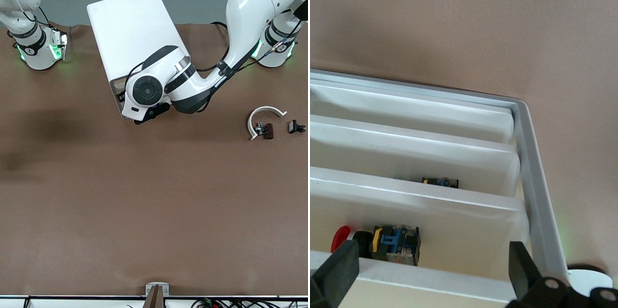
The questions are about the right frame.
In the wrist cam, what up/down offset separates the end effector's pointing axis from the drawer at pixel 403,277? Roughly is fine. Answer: Down: 0.01 metres.
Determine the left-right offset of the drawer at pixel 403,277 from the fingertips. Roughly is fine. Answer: Left: 0.02 metres.
